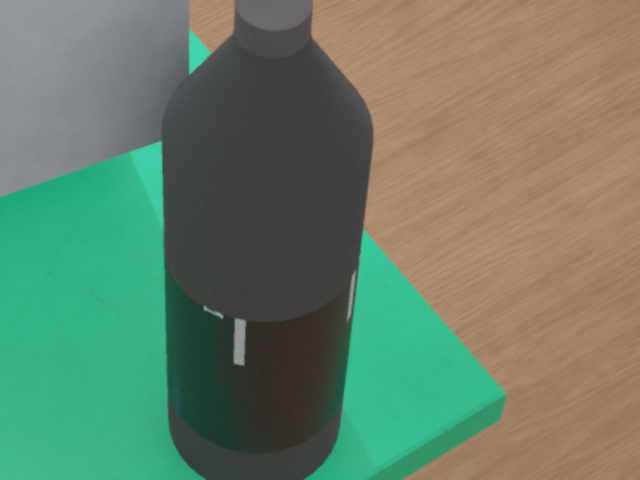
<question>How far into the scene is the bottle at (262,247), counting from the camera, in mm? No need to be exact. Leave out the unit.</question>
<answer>803</answer>
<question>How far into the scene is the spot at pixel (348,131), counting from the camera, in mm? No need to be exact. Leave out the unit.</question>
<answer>791</answer>
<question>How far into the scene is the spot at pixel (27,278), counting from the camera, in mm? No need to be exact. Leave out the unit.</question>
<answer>1042</answer>
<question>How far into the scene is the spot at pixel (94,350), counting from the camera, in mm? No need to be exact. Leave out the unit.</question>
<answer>1018</answer>
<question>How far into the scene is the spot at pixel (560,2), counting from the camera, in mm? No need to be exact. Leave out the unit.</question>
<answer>2261</answer>
